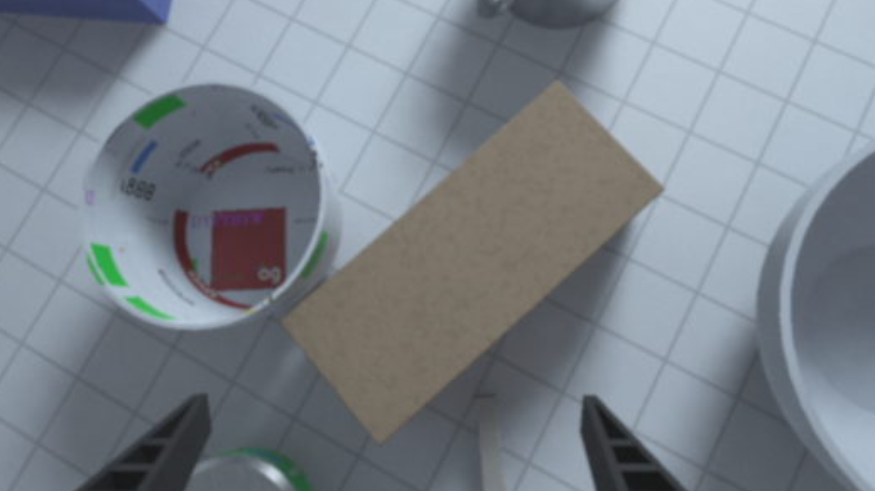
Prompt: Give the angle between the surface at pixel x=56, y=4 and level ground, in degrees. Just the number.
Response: 90

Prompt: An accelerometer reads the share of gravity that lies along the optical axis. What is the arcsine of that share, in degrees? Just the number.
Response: 81

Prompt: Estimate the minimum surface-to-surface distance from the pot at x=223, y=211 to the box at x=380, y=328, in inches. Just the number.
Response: 0.3

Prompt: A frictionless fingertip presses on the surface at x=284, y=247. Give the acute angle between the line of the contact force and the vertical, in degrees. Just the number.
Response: 0

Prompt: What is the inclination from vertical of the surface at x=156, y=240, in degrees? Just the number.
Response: 11

